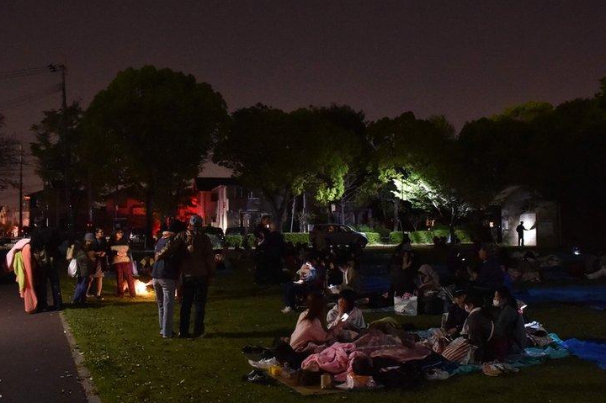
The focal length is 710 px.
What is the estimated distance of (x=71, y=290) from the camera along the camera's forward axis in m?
21.7

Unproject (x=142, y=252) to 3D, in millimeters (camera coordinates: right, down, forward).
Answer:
(-9110, 2927, 40703)

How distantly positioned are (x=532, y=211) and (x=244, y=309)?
33.9 m

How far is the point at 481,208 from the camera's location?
61224 millimetres

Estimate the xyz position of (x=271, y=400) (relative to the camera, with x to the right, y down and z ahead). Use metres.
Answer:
(-0.36, 2.25, 8.00)

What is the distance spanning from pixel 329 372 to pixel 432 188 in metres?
51.2

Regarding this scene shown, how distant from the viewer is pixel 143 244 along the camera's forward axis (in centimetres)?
5935

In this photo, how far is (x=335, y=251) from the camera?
22.5m

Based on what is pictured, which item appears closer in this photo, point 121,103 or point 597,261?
point 597,261

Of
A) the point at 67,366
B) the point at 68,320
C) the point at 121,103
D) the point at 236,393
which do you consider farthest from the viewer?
the point at 121,103

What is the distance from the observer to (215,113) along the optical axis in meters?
53.9

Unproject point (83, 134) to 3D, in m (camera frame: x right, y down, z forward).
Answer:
(-16.49, -5.07, 54.17)

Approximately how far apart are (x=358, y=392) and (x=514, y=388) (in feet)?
6.27

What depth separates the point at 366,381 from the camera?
332 inches

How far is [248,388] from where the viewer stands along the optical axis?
8.58 meters

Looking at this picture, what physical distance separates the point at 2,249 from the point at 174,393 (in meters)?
59.6

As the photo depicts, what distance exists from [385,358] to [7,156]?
3860 cm

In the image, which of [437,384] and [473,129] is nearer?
[437,384]

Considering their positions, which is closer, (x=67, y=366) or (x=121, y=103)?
(x=67, y=366)

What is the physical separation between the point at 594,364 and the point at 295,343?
420 cm

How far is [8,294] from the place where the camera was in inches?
823

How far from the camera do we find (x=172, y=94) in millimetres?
51785

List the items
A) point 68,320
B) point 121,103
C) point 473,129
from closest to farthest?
1. point 68,320
2. point 121,103
3. point 473,129
